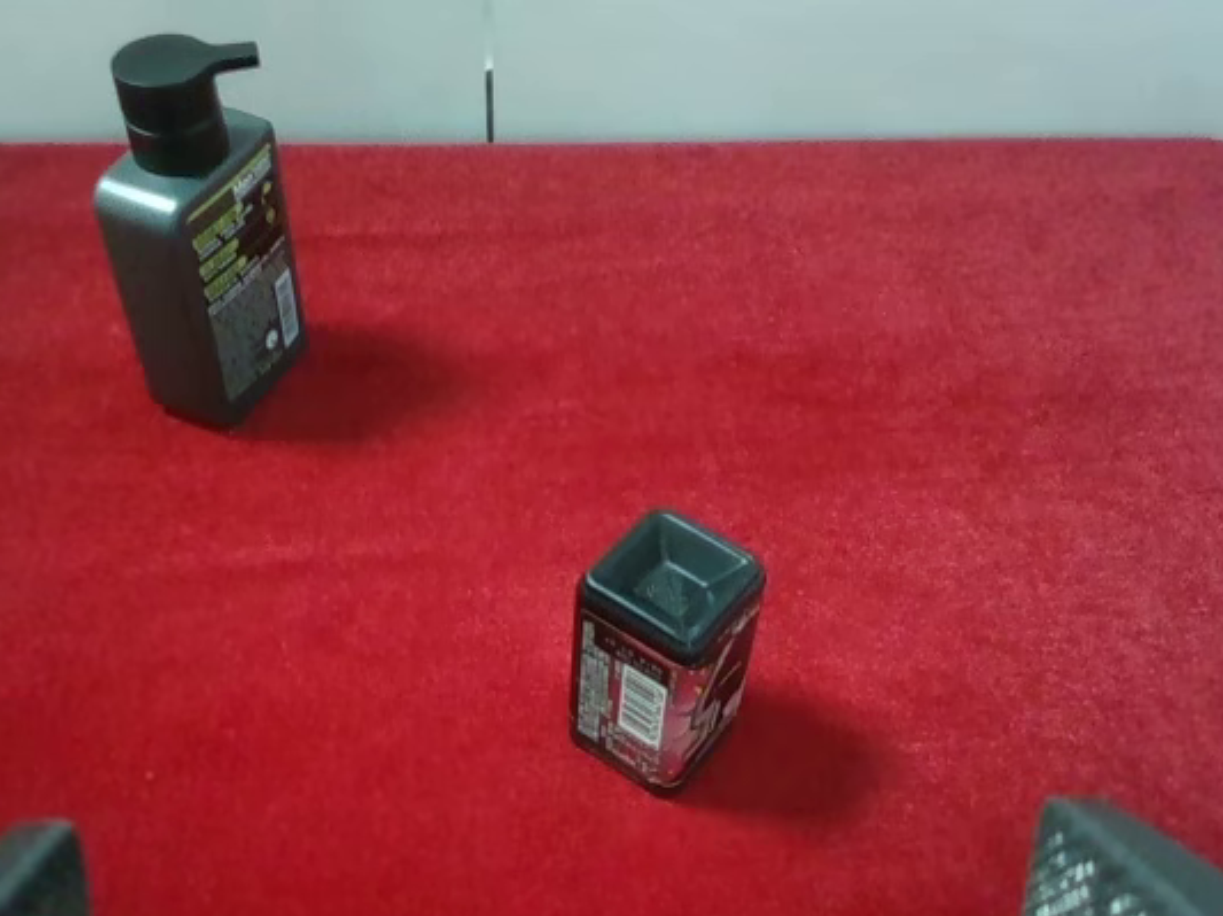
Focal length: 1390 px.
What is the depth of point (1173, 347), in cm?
57.3
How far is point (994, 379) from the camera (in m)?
0.559
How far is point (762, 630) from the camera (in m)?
0.475
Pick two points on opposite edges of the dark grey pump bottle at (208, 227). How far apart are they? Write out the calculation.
True size ~ 6.7 cm
Edge pixels: (107, 244), (286, 215)
Size in pixels = sqrt((286 - 107)**2 + (244 - 215)**2) = 181 px
